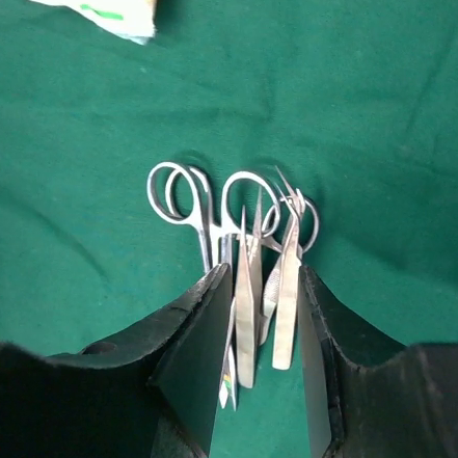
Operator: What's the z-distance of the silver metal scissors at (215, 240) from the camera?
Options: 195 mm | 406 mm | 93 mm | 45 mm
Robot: 195 mm
